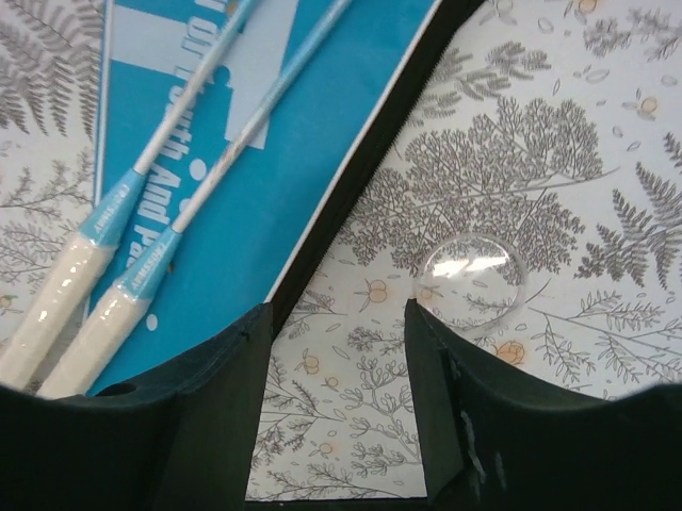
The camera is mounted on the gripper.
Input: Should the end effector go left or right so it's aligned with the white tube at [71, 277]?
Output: Left.
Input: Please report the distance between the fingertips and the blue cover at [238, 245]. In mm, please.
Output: 111 mm.
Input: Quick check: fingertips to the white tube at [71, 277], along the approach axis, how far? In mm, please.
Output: 68 mm.
